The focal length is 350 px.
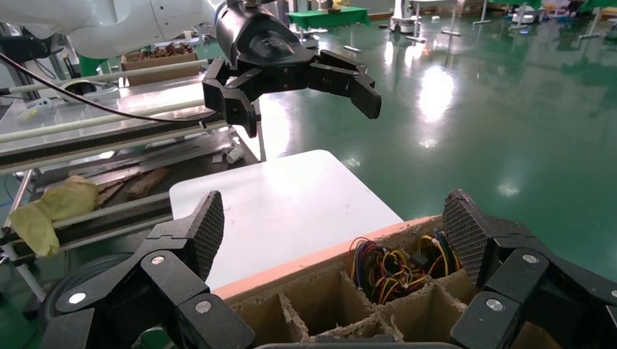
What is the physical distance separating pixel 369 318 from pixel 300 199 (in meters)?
0.681

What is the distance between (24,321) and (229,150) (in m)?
1.287

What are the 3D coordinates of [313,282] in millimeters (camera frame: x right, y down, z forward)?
(7, 151, 477)

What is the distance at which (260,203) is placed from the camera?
1073mm

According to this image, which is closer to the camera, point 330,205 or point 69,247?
point 330,205

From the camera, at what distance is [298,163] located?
1.273 metres

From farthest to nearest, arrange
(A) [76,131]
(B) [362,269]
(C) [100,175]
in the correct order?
(C) [100,175], (A) [76,131], (B) [362,269]

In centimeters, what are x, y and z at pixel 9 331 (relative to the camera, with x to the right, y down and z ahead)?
(-138.7, 73.0, 158.1)

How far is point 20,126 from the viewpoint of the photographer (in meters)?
1.318

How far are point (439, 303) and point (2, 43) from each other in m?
2.454

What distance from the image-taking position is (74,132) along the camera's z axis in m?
1.311

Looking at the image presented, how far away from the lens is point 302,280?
0.467 meters

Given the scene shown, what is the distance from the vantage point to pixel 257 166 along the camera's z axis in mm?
1270

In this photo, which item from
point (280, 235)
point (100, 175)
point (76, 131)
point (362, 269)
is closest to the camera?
point (362, 269)

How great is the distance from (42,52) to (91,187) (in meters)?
0.948

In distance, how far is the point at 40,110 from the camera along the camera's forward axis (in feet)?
4.806

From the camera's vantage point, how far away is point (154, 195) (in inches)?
61.02

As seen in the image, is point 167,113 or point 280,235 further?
point 167,113

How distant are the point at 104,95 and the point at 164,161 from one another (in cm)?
49.6

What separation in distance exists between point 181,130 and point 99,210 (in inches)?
19.46

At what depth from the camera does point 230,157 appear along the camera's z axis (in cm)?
191.7

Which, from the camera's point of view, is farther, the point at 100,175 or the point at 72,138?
the point at 100,175

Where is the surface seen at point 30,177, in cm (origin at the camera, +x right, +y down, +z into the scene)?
(-143.4, 1.7, 176.9)
